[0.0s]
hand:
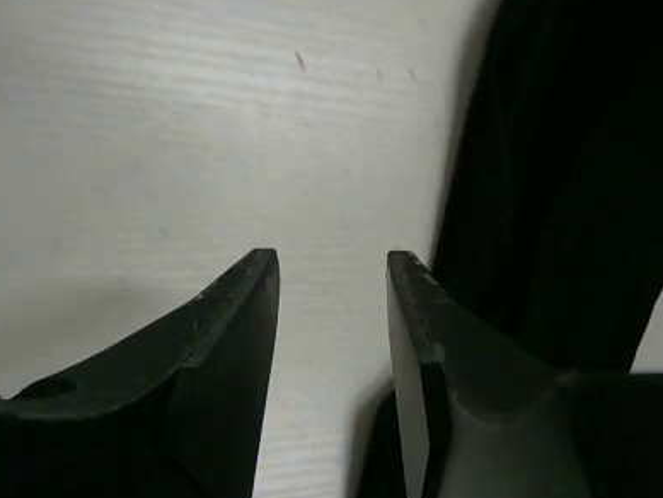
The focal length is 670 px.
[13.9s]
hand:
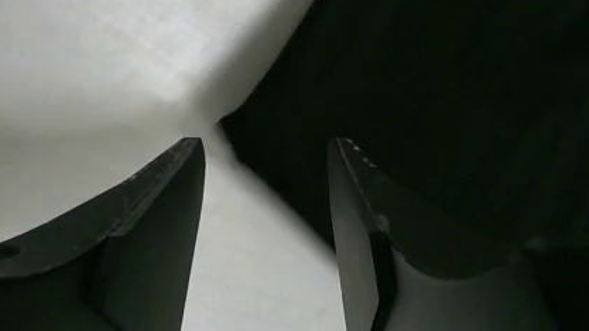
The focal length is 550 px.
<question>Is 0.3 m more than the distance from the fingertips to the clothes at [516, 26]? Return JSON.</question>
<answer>{"estimate": true}</answer>
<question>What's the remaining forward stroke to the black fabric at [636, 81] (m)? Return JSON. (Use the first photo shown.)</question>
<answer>{"estimate_m": 0.136}</answer>
